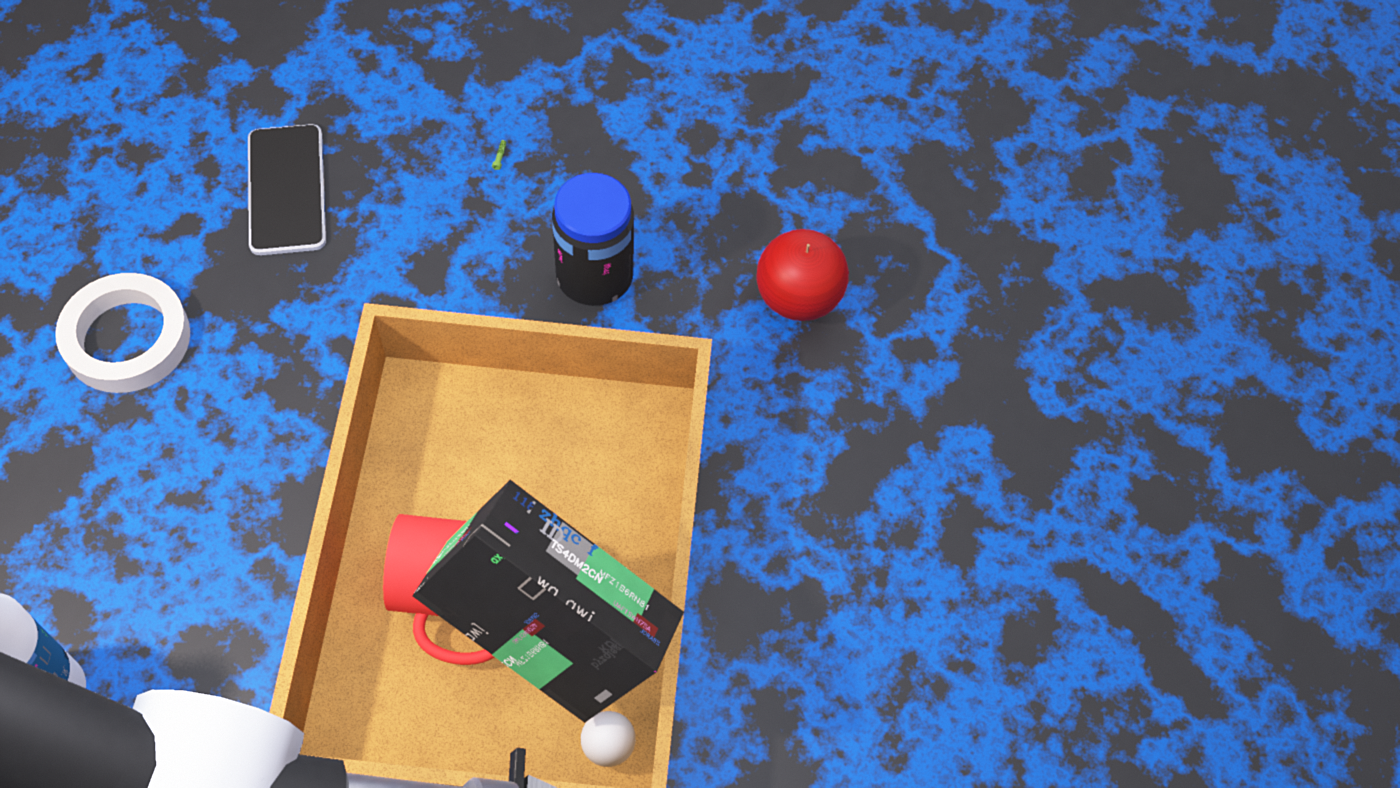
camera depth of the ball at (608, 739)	1.17m
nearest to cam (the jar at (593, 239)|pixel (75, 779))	pixel (75, 779)
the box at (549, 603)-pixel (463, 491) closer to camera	the box at (549, 603)
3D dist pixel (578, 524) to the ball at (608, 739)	0.20m
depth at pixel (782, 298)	1.36m
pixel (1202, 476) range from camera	1.35m
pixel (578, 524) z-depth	1.30m
